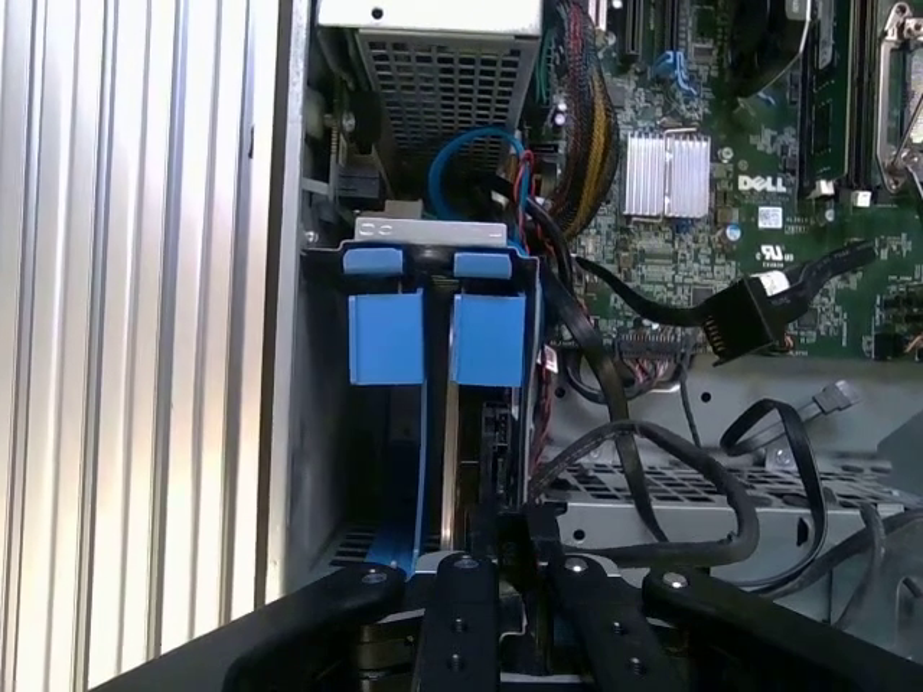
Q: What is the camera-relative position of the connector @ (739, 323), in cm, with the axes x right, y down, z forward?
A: (5.7, -0.6, 11.7)
